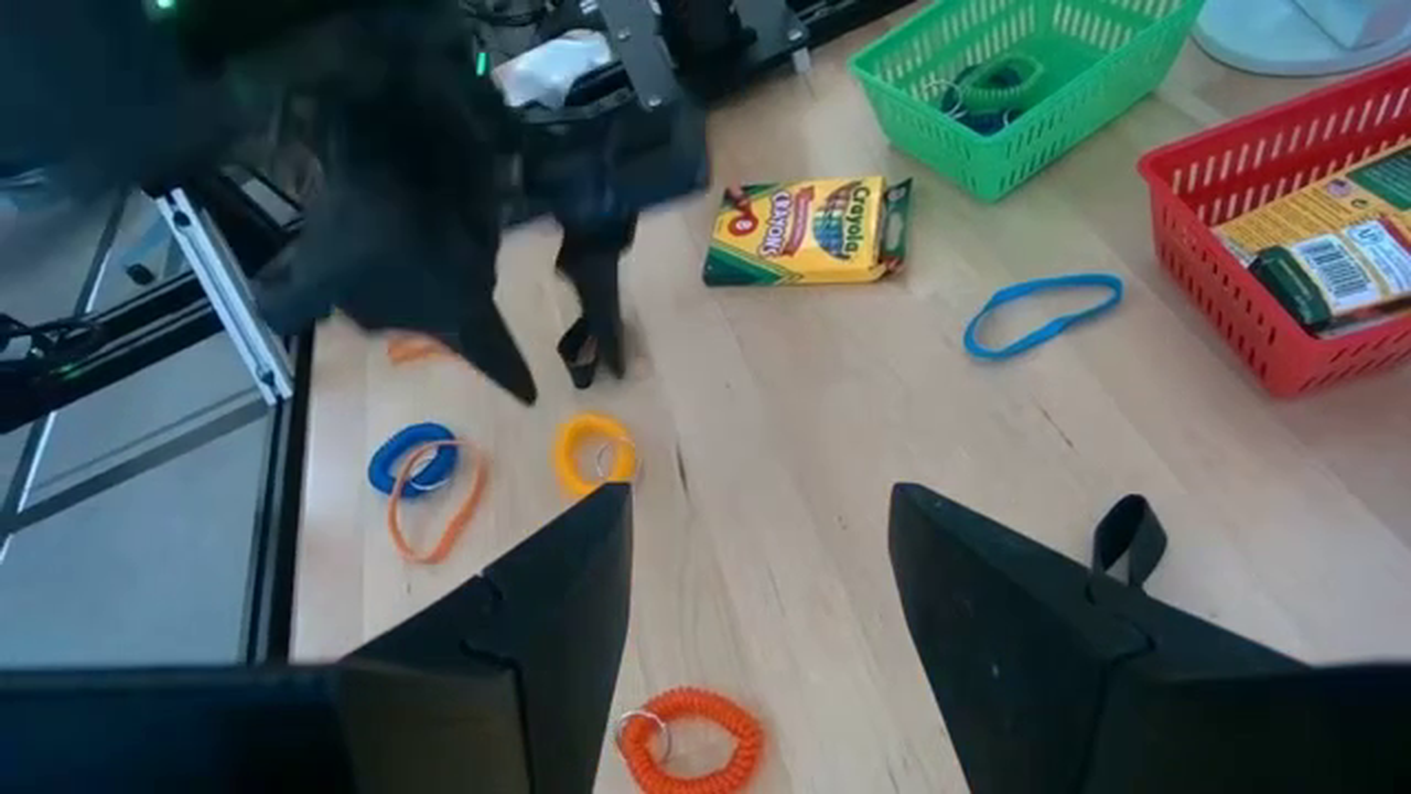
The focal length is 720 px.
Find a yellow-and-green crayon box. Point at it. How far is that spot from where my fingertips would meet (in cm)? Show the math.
Where the fingertips would meet: pixel (772, 515), depth ≈ 10.9 cm
Yellow-and-green crayon box: pixel (808, 228), depth ≈ 40.8 cm
Forward = object depth − fingertip depth = 40.8 − 10.9 = 29.9 cm
Right of the fingertips ≈ 4.9 cm
Down from the fingertips ≈ -11.3 cm
Total distance = √(forward² + right² + down²) = √(29.9² + 4.9² + (-11.3)²) = 32.3 cm
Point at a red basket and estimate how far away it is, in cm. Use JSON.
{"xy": [1301, 221], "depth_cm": 29.8}
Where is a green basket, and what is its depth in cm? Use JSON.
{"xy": [1037, 78], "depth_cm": 40.7}
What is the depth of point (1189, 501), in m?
0.280
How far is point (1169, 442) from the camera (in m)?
0.294
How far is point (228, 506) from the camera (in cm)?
168.0
